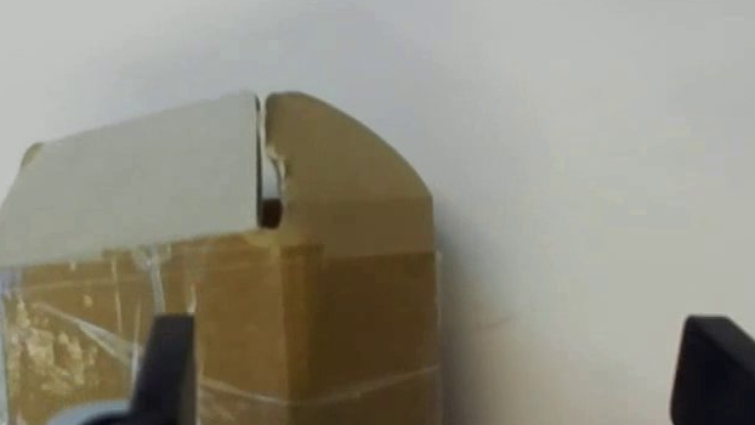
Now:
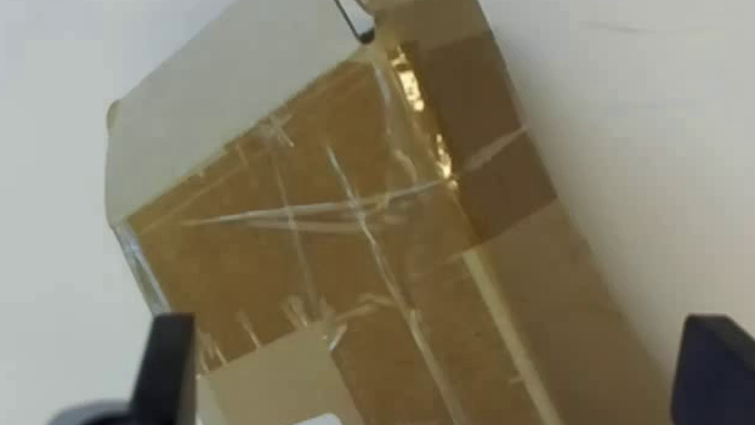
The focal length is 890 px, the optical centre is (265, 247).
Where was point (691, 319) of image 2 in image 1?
on the gripper
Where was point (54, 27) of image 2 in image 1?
out of view
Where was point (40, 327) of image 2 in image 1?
out of view
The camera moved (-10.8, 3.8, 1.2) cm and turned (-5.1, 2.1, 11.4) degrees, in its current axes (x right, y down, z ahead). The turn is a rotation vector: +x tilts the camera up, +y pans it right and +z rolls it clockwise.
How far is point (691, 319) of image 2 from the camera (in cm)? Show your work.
Same point in image 1: it moves with the camera, so can't triangulate
Estimated depth: about 15.6 cm
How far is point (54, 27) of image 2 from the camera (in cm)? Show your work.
Same point in image 1: out of view, so can't triangulate
Estimated depth: about 36.4 cm
